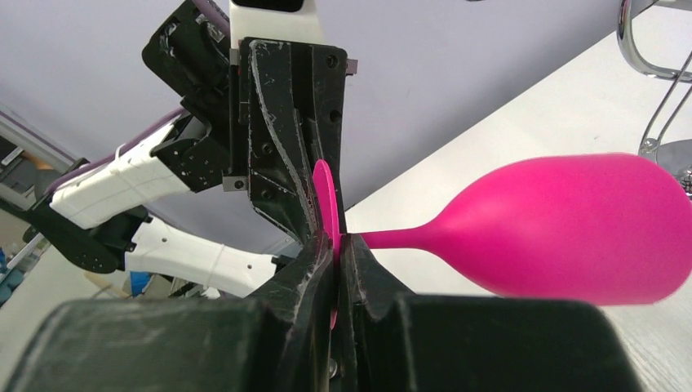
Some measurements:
Roughly how far is point [289, 105] from the pink spatula at [570, 224] in the actual scene?
Answer:
That's roughly 0.149 metres.
Out of point [28, 220] and the pink spatula at [570, 224], which is closer in?
Answer:
The pink spatula at [570, 224] is nearer.
Which lies at a shorter distance from the camera: point [289, 105] or point [141, 232]?
Answer:
Point [289, 105].
If you measured from the camera, would point [481, 122] or point [210, 237] be closer?
Answer:
Point [481, 122] is closest.
Camera-to-point [43, 71] range?
Answer:
The camera is 0.567 metres from point [43, 71].
